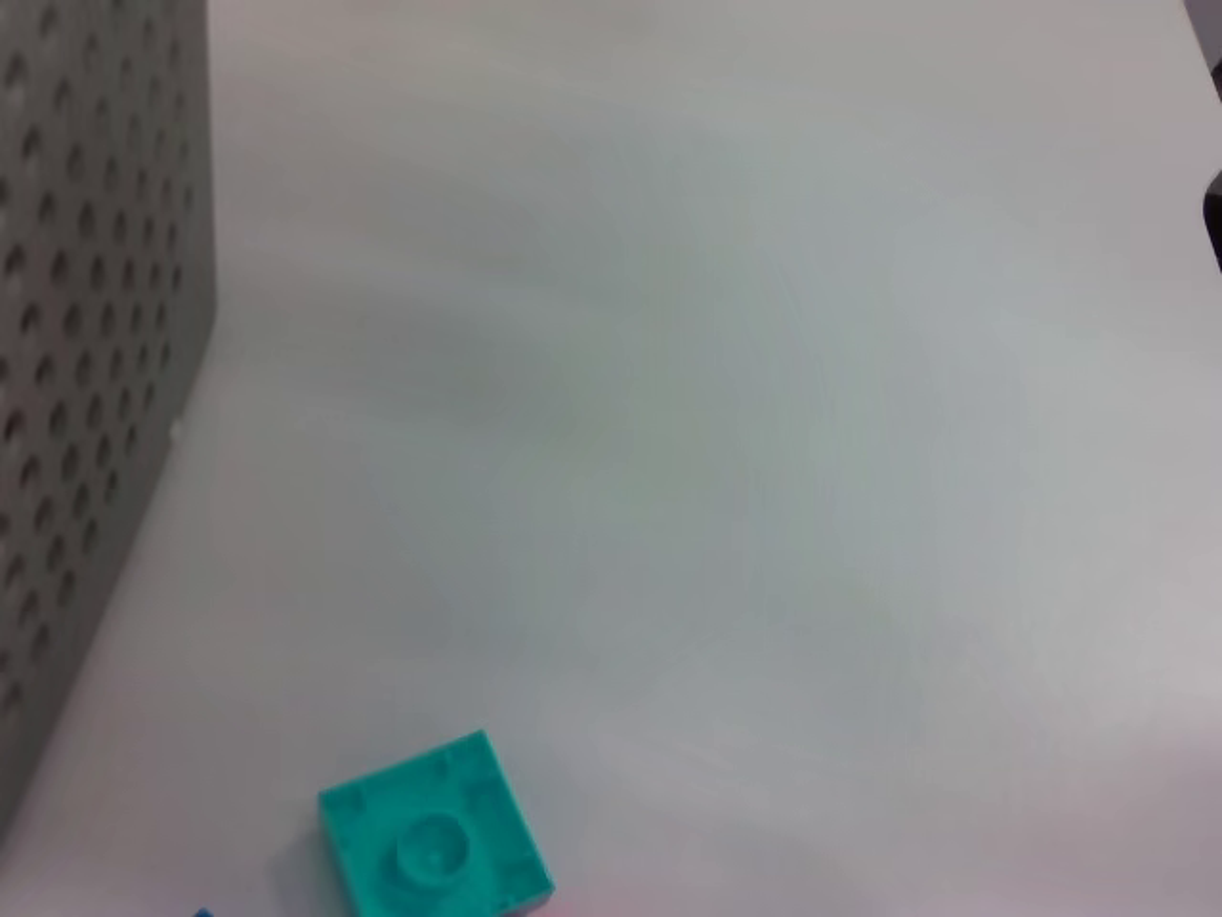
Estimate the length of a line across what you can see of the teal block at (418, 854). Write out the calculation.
Physical size ≈ 3.2 cm
Opposite edges: (344, 883), (522, 814)
Size in pixels = √((522 - 344)² + (883 - 814)²) = 191 px
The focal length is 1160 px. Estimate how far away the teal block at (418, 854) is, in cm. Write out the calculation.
Depth = focal length × physical size / size in pixels = 1160 × 3.2 / 191 = 19.4 cm
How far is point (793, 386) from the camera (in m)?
0.29
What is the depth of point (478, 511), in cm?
25.0
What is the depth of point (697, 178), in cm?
33.3
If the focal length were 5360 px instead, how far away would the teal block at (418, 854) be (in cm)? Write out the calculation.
Depth = focal length × physical size / size in pixels = 5360 × 3.2 / 191 = 89.8 cm
